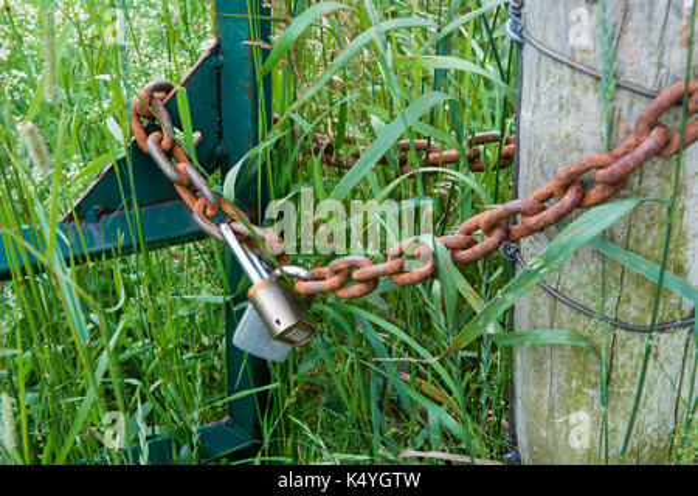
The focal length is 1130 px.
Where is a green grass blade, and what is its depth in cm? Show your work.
Location: (545, 265)
Edge pixels: (447, 351), (639, 199)
Size in the image = √((639 − 447)² + (351 − 199)²) = 245 px
Real size ≈ 15.9 cm
Depth = focal length × real size / size in the image = 1130 × 15.9 / 245 = 73.3 cm
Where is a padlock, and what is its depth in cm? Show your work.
Location: (272, 298)
Edge pixels: (221, 223), (304, 343)
Size in the image = √((304 − 221)² + (343 − 223)²) = 146 px
Real size ≈ 10.8 cm
Depth = focal length × real size / size in the image = 1130 × 10.8 / 146 = 83.6 cm
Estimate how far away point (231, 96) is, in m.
0.931
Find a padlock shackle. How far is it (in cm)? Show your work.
Location: (242, 256)
Edge pixels: (221, 223), (261, 281)
Size in the image = √((261 − 221)² + (281 − 223)²) = 70 px
Real size ≈ 5.3 cm
Depth = focal length × real size / size in the image = 1130 × 5.3 / 70 = 85.6 cm
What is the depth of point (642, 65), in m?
0.715
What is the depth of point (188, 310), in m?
1.105
